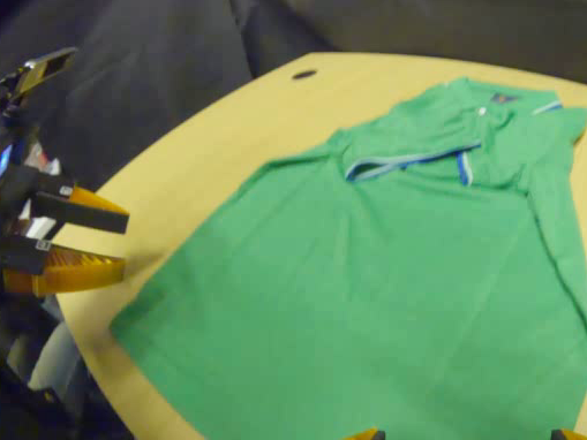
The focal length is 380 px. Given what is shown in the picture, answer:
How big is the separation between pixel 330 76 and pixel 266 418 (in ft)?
2.151

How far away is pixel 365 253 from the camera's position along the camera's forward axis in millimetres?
294

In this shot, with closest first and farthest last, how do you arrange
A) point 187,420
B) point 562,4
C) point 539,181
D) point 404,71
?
point 187,420 < point 539,181 < point 562,4 < point 404,71

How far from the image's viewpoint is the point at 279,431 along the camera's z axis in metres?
0.211

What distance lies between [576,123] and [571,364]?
0.336 m

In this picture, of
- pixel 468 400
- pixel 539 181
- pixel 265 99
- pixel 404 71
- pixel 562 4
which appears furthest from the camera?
pixel 265 99

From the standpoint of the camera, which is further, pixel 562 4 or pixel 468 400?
pixel 562 4

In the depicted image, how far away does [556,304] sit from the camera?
0.644ft

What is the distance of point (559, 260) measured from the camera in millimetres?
218

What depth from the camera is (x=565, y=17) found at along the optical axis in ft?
1.261

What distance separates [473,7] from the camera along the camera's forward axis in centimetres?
49.5

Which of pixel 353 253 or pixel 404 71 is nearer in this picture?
pixel 353 253

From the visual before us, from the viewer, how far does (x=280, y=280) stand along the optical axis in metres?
0.306

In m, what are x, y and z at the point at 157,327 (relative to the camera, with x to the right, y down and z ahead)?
(-0.140, 0.102, 0.325)

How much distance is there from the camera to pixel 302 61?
84.0 centimetres

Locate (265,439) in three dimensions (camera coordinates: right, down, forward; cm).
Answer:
(-3.5, 15.9, 21.1)

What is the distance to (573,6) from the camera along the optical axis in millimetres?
359

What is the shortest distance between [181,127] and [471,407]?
747mm

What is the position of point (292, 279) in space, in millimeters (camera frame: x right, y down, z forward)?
(-2, 54, 303)

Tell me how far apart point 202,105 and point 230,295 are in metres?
0.829

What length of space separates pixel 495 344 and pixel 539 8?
1.899 ft

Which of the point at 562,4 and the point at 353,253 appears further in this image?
the point at 562,4

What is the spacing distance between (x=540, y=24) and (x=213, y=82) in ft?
2.554
